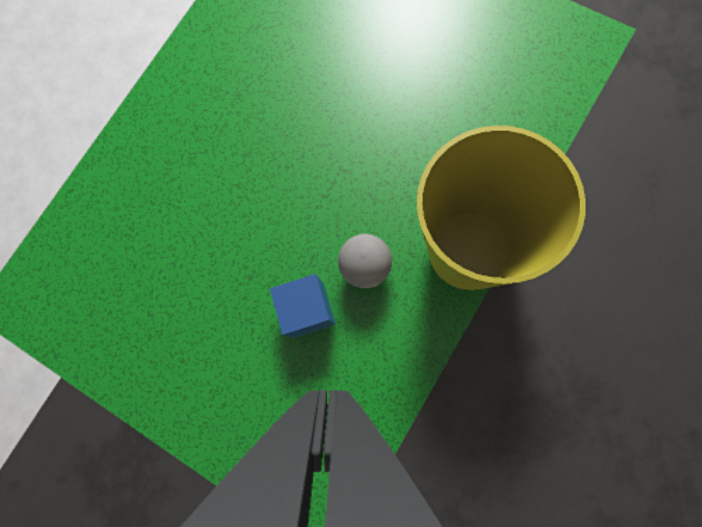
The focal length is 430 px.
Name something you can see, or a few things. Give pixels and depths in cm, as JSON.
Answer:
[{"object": "ball", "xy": [365, 260], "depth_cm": 30.1}, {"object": "cup", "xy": [499, 207], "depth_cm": 31.7}, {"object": "block", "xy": [302, 307], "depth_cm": 30.3}]

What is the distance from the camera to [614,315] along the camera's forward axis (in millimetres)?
312

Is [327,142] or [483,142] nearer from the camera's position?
[483,142]

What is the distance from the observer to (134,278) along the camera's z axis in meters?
0.358

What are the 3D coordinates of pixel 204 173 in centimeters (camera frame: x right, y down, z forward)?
(-12.2, -7.4, 37.3)

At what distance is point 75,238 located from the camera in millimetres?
372

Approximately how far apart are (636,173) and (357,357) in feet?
0.853

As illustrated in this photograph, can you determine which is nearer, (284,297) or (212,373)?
(284,297)

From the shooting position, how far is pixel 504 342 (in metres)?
0.316

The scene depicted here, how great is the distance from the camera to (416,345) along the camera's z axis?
0.322 meters

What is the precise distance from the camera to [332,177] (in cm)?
36.0

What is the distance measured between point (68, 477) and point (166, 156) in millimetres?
263

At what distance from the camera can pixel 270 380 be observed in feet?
1.074

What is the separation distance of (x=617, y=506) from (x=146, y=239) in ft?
1.331

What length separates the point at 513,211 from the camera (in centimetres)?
30.7

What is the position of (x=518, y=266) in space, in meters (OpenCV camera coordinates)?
(0.113, 0.002, 0.289)

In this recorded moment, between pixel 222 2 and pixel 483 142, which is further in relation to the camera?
pixel 222 2

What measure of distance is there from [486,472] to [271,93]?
1.138ft
